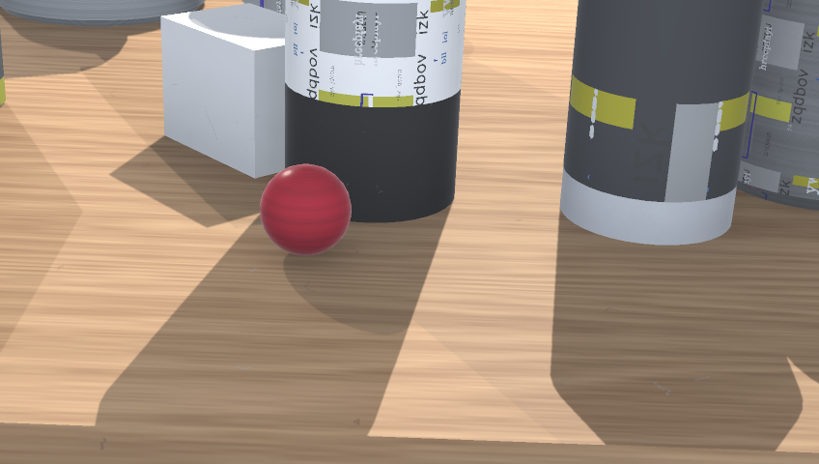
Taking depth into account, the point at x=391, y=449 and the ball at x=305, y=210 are 0.102 m apart.
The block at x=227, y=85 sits 0.467 m from the camera.
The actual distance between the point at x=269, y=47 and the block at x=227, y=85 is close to 0.024 m.
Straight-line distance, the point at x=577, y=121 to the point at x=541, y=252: 0.047 m.
